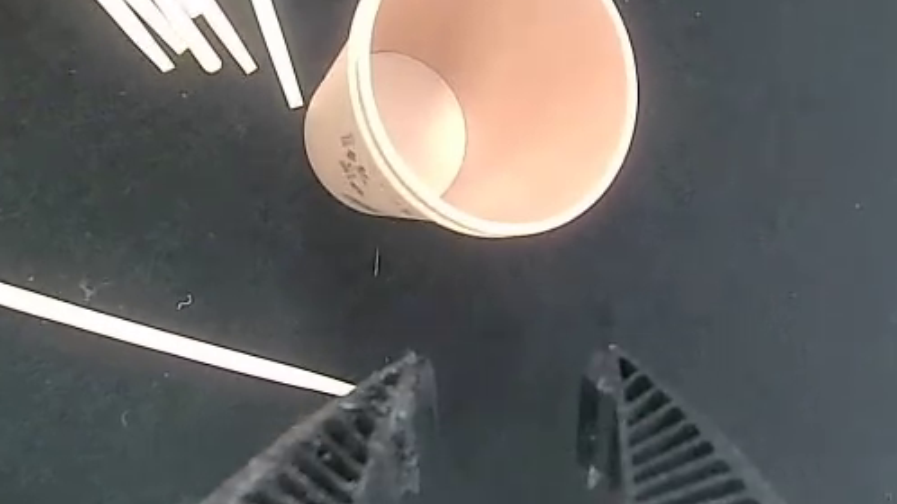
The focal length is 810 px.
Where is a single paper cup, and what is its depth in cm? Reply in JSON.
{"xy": [492, 89], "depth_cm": 26.6}
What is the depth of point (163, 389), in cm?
25.1
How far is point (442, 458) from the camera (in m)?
0.295
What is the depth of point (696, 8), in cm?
34.9
